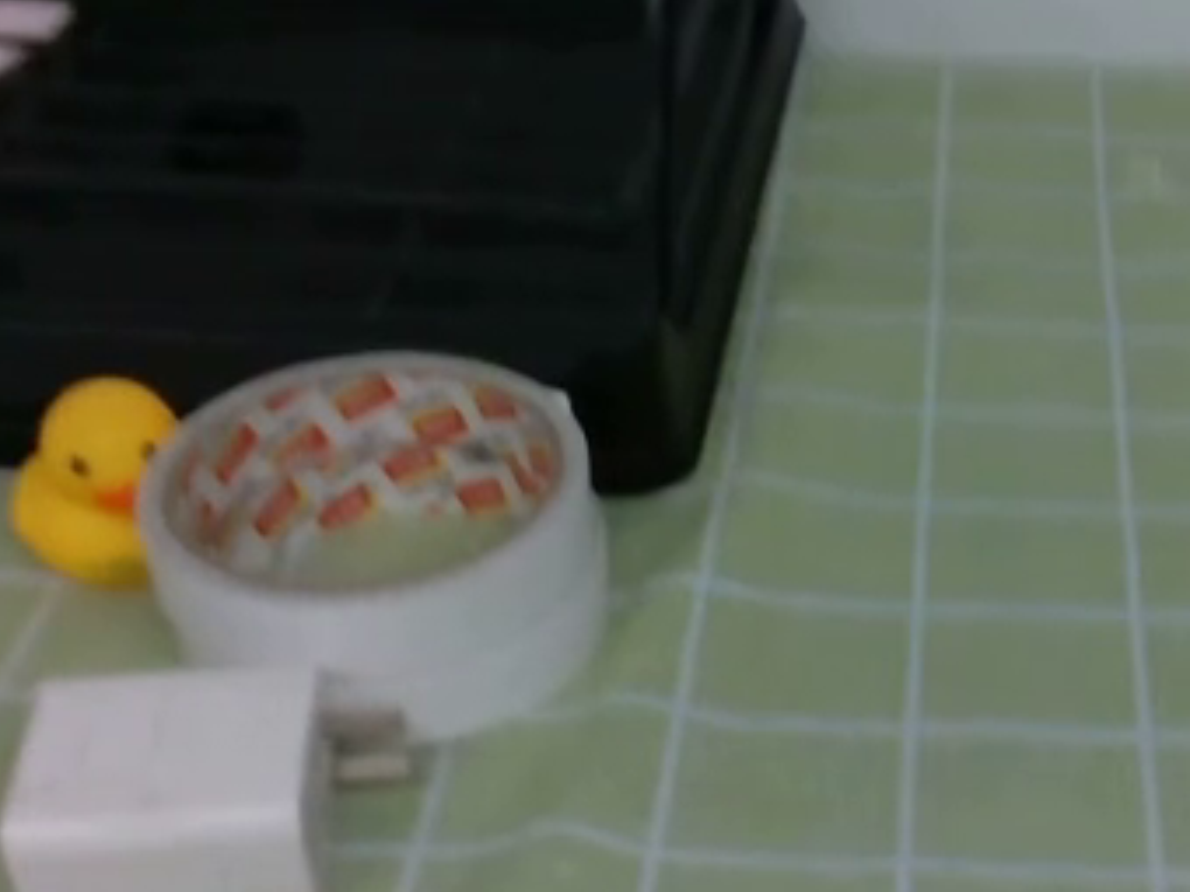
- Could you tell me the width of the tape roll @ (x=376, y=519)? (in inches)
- 3.5 inches.
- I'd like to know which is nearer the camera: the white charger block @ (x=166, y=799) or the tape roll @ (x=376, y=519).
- The white charger block.
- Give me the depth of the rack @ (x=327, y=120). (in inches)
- 23.4 inches.
